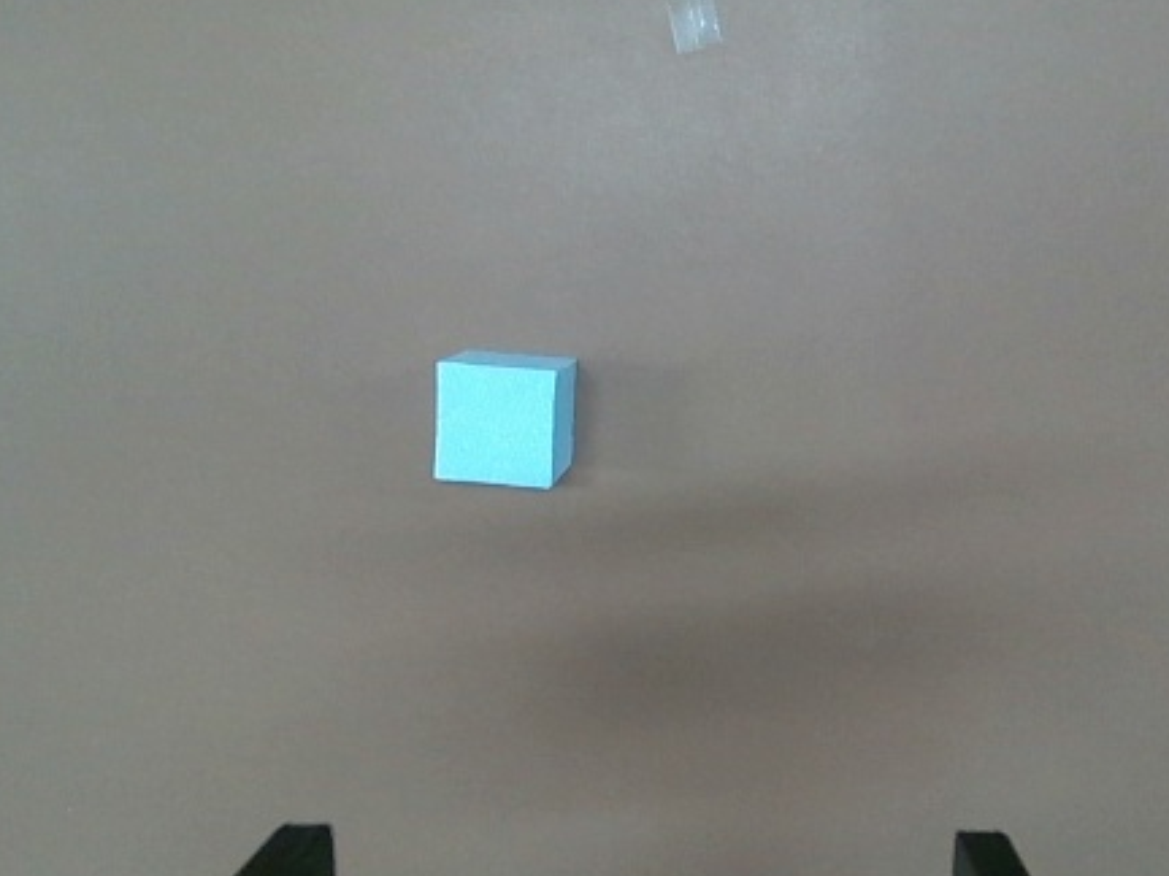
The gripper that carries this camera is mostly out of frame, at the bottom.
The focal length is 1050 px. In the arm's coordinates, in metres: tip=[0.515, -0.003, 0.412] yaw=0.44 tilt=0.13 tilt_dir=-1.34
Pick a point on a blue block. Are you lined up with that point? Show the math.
Blue block: pixel (504, 404)
Going straight down, the gripper lands at: (715, 403)
Gap right in the picture: about -0.102 m
Gap up in the picture: about 0.011 m
Picture right, in the arm's axes = (cos(yaw), sin(yaw)) = (cos(0.44), sin(0.44)) = (0.905, 0.426)
Picture up, in the arm's axes = (-sin(yaw), cos(yaw)) = (-0.426, 0.905)
Move = gap right * picture right + gap up * picture up = -0.102 * (0.905, 0.426) + 0.011 * (-0.426, 0.905) = (-0.097, -0.033) m
Target = tip + move = (0.515, -0.003) + (-0.097, -0.033) = (0.418, -0.036) m
Distance to move = sqrt((-0.097)^2 + (-0.033)^2) = 0.102 m
Lined up (within 0.02 m)? 0.102 >= 0.02, so no
